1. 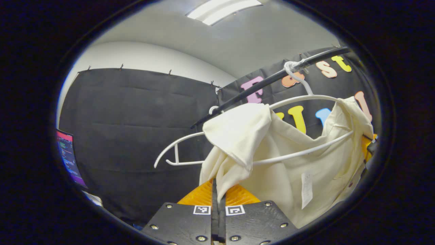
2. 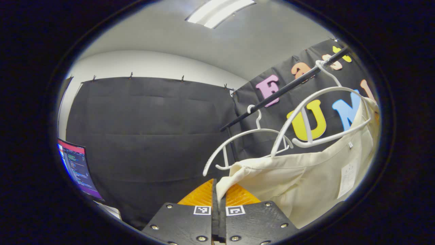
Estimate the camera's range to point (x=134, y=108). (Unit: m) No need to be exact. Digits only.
0.69
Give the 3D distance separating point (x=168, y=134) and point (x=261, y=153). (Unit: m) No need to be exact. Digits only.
0.76
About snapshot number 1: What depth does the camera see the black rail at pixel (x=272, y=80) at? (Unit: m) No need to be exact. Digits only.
0.20
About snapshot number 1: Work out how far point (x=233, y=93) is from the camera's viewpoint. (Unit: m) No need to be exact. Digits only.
1.27
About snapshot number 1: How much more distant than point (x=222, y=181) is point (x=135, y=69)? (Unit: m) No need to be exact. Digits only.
0.72
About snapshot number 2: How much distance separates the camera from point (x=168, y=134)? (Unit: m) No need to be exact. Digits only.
0.75
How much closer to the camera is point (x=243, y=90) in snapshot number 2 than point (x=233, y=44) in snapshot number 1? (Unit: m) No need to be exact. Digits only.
0.56
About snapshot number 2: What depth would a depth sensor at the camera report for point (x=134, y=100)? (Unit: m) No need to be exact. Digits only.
0.72
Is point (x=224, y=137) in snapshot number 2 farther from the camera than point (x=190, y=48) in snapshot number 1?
No.
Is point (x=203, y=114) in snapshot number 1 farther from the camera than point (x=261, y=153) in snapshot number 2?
Yes.
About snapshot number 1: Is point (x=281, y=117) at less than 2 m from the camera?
Yes.
